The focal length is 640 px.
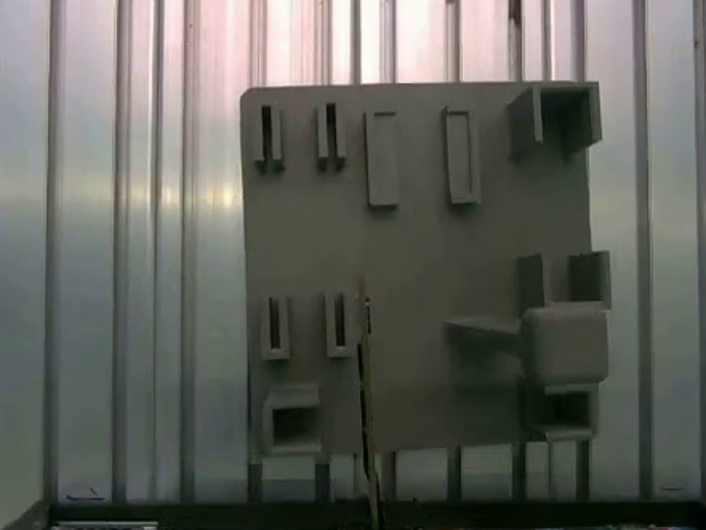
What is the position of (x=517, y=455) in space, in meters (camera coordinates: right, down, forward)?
(0.099, 0.115, 0.381)

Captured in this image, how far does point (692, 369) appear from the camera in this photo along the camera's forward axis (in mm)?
393

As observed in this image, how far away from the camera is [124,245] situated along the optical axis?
0.372 metres

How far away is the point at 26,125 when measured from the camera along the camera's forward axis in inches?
14.59

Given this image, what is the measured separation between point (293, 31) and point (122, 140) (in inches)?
4.82

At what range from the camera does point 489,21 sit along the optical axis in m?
0.398

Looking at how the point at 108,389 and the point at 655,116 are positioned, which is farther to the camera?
the point at 655,116

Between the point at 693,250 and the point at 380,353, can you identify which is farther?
the point at 693,250

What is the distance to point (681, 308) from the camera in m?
0.395

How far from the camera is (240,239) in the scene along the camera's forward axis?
376mm

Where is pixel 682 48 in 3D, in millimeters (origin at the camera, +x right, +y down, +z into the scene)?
(208, -136, 408)

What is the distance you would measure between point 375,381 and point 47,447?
19.5 centimetres

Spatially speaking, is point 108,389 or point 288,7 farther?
point 288,7

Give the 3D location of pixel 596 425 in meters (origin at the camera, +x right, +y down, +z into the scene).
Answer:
(0.131, 0.087, 0.343)

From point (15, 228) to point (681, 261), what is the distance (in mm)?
403

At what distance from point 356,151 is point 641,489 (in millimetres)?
268

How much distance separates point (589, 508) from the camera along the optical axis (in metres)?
0.364

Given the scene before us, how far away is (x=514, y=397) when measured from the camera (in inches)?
14.84

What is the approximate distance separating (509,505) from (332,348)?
0.458ft

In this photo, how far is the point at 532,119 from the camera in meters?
0.350

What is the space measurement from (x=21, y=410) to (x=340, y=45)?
0.287m
